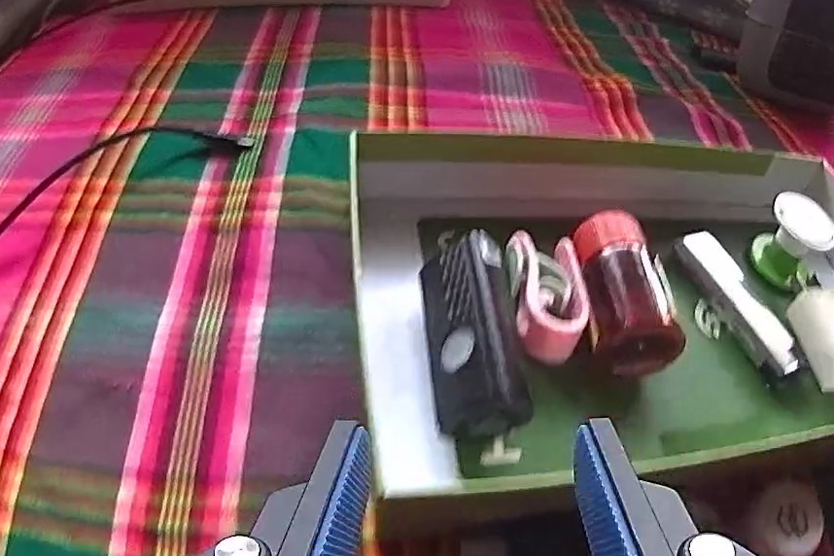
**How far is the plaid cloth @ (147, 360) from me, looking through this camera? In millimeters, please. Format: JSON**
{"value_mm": 183}

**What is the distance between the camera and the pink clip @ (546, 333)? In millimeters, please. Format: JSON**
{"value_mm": 196}

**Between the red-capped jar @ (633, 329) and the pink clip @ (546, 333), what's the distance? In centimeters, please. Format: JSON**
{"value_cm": 2.9}

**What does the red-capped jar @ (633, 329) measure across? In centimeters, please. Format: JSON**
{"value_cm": 2.7}

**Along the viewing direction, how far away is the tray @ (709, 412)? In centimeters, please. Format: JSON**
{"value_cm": 20.1}

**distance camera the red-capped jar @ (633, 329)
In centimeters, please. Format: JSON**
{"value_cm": 18.7}

